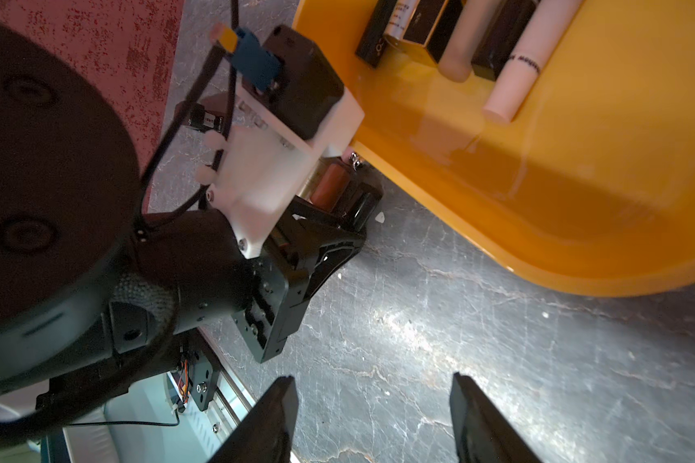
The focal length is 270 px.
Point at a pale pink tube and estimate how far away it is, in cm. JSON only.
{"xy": [531, 51], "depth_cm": 14.6}
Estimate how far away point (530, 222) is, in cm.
15.9
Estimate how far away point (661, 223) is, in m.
0.127
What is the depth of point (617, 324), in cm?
14.0
